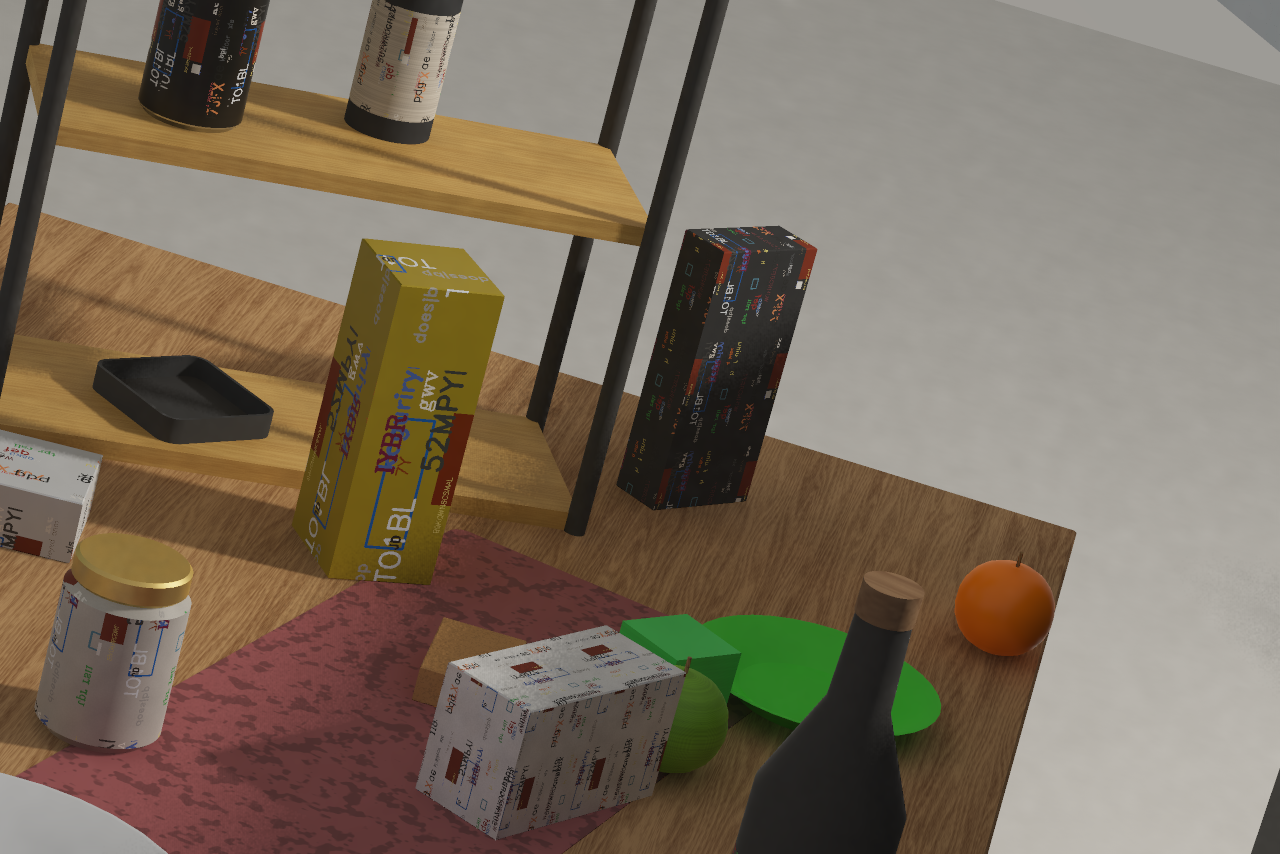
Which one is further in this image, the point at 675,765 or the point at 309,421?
the point at 309,421

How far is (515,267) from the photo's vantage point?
5265 mm

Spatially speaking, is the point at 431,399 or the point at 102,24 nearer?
the point at 431,399

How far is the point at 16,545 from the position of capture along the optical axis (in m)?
2.654

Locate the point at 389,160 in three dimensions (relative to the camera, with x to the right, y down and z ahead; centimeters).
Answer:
(-15.8, -16.8, 282.5)

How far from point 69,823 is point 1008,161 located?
13.175ft

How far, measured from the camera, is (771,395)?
3000 millimetres

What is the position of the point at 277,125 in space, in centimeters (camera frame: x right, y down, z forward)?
(-22.9, -19.0, 283.3)

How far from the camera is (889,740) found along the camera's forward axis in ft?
7.048

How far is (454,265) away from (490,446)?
274 mm

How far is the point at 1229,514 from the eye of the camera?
200.72 inches

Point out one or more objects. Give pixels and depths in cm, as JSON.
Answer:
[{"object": "box", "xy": [716, 366], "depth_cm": 295.1}]

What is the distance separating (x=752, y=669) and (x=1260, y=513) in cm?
245.5

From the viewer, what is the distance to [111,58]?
2.875 m

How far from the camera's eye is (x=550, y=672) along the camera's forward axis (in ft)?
8.158

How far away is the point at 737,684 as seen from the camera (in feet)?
8.950

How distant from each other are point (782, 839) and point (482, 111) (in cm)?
371.8

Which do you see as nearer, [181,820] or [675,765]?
[181,820]
